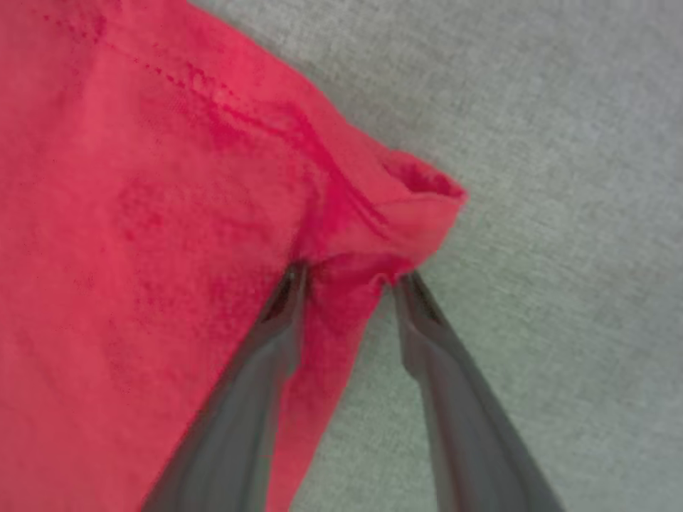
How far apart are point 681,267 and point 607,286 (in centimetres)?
2.6

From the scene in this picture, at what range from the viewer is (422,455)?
0.110 metres

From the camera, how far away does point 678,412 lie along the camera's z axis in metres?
0.118

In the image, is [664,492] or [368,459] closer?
[368,459]

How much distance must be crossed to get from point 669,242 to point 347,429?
11.2cm

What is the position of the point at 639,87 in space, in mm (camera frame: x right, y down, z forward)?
(79, -45, 88)

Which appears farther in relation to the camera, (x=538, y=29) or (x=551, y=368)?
(x=551, y=368)

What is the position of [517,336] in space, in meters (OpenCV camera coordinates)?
(0.053, 0.024, 0.103)

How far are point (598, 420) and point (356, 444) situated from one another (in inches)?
3.25

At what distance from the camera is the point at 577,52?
0.277 feet

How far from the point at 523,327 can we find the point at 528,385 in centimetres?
2.1

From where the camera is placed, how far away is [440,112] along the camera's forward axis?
0.281ft

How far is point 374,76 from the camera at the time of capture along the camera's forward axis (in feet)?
0.272

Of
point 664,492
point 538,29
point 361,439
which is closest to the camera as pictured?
point 538,29

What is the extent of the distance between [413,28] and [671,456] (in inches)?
6.89

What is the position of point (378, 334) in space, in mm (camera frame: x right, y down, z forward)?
(10, 22, 99)

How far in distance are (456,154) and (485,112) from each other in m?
0.012

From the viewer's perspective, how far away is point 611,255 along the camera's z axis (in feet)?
0.324

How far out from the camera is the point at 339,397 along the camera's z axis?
10.2 cm

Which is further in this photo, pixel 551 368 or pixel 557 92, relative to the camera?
pixel 551 368

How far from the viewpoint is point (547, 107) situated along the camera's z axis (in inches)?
3.40

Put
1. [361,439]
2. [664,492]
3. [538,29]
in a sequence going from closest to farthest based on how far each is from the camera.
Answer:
[538,29] < [361,439] < [664,492]

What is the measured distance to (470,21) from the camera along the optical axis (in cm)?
8.0
